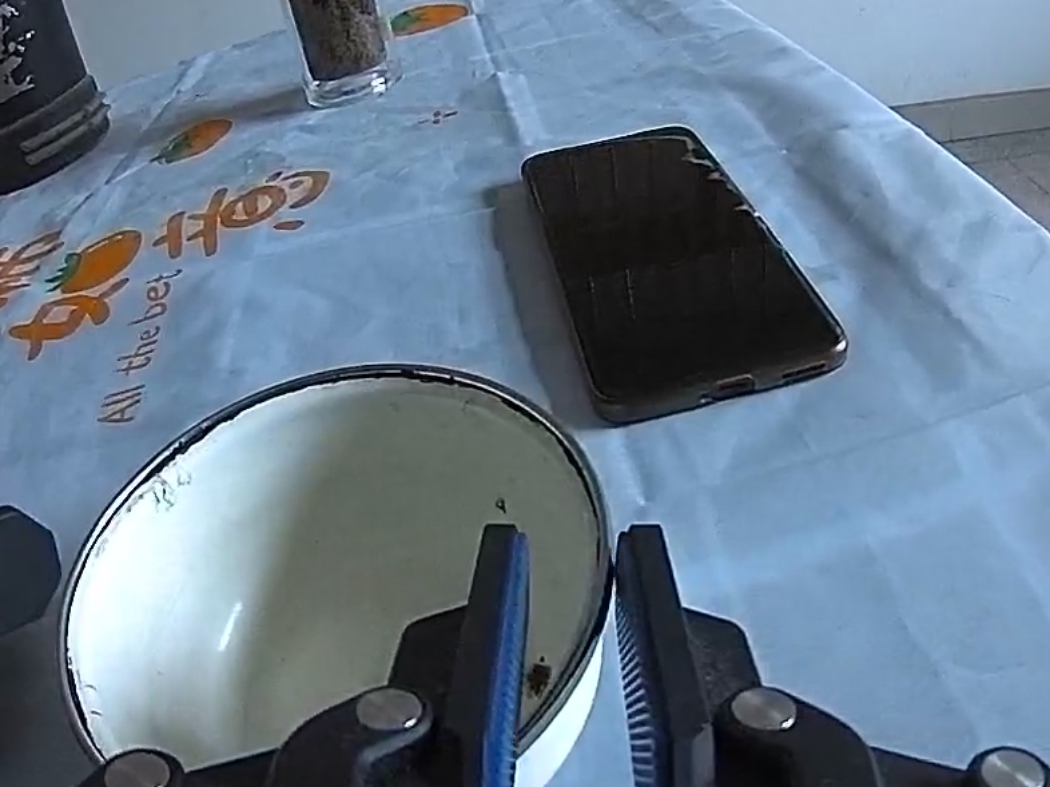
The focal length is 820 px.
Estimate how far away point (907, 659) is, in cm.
15.2
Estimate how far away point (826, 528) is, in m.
0.184
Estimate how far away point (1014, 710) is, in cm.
13.6
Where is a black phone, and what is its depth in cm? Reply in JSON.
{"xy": [689, 306], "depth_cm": 25.0}
